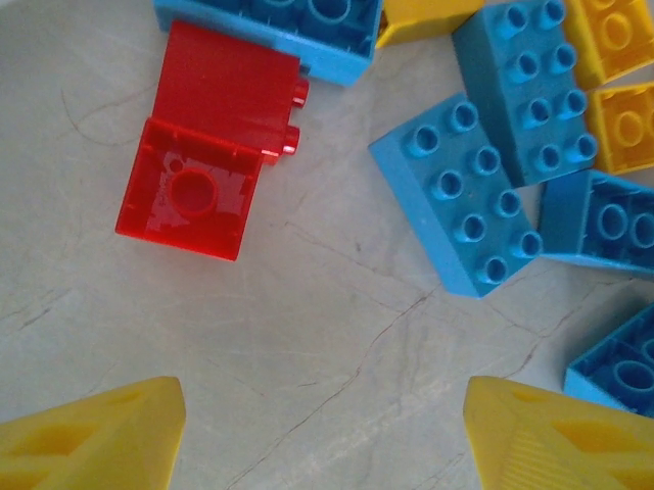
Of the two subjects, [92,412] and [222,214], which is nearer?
[92,412]

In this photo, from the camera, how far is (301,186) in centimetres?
13.8

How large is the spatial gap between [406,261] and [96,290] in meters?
0.104

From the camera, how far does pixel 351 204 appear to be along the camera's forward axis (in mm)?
143

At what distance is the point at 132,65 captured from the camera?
12.5 cm

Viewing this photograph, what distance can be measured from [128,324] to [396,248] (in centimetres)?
9.4

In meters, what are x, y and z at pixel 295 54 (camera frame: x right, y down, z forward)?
(-0.008, -0.059, 0.122)

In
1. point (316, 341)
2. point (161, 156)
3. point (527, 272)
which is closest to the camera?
point (161, 156)

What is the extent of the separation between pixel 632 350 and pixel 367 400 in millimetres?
105

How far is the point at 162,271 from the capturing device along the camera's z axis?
0.415ft

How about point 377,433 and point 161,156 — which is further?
point 377,433

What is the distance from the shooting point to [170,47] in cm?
11.3

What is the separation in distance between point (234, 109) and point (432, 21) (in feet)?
0.252

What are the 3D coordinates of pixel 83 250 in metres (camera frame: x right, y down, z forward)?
(-0.072, 0.001, 0.121)

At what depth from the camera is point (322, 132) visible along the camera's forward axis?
5.51 inches

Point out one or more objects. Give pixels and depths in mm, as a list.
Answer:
- blue brick (461, 194): 131 mm
- red brick (209, 112): 115 mm

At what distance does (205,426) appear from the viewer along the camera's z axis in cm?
13.0

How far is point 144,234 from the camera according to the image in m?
0.103
